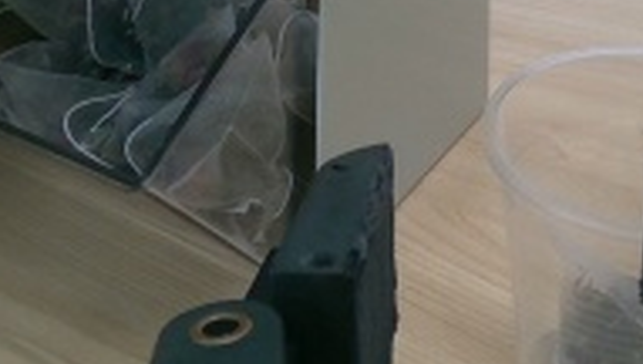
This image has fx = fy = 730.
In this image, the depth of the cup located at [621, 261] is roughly 13.5 cm.
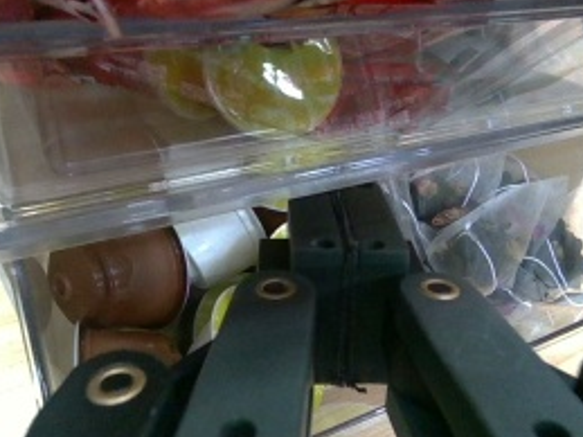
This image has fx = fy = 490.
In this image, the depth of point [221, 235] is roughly 18.4 cm.
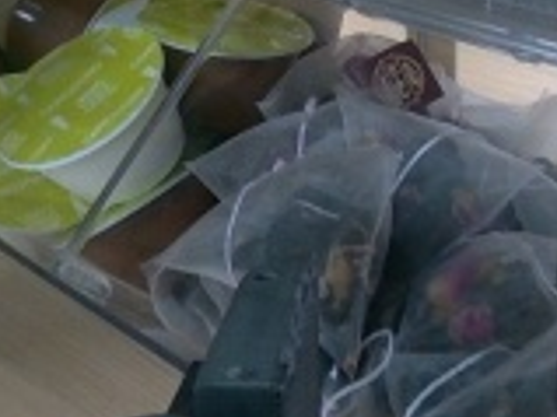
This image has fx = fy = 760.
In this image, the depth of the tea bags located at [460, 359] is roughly 16.4 cm.
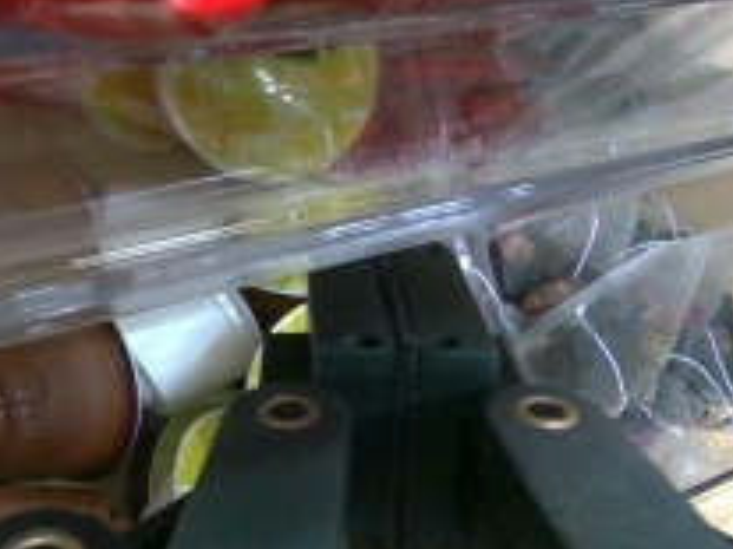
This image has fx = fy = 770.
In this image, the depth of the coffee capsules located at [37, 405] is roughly 16.1 cm.
